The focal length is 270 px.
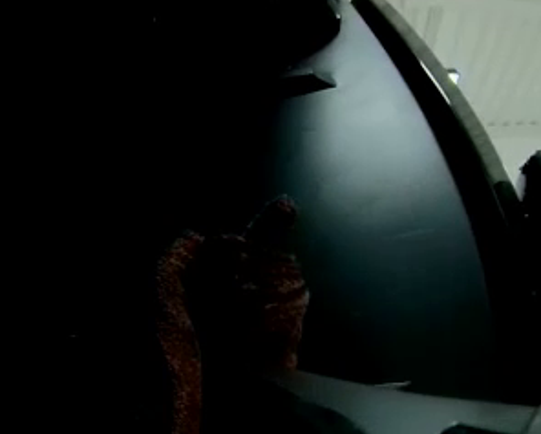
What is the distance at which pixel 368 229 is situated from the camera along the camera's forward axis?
0.161 metres

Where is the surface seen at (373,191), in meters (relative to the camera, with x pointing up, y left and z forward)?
(0.015, -0.063, 0.171)

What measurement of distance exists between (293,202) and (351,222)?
0.036 m

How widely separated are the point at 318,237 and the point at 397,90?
0.134 metres

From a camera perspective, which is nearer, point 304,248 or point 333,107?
point 304,248

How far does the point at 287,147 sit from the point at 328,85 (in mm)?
65

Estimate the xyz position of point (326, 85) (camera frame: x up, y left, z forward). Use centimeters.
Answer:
(9.9, -4.5, 20.3)

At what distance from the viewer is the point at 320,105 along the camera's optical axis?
198 millimetres

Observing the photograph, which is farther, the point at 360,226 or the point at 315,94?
the point at 315,94

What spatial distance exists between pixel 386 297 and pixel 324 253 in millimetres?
40

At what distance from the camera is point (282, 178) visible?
0.176m

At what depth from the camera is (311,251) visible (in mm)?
158

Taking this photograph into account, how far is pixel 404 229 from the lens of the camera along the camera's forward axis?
0.526ft

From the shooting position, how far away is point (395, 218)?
163 mm

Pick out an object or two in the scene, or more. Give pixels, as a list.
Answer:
- reddish cloth (185, 370)

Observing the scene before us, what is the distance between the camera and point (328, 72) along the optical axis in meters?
0.210

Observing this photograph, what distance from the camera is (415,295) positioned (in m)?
0.146
